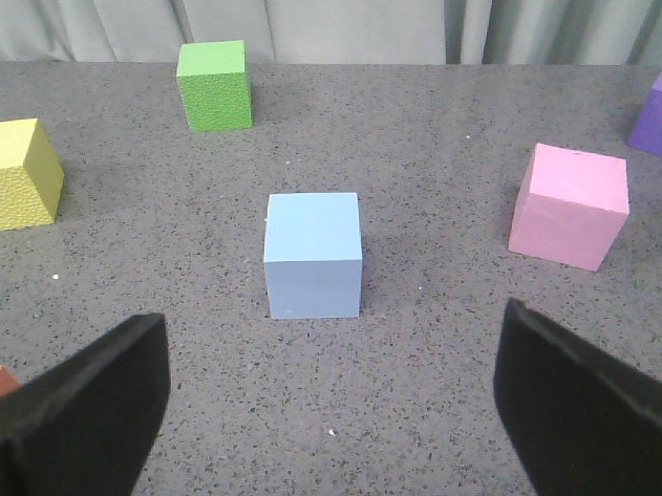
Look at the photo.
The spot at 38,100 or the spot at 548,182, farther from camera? The spot at 38,100.
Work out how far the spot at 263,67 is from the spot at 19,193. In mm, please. 302 millimeters.
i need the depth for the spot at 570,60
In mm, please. 610 millimeters.
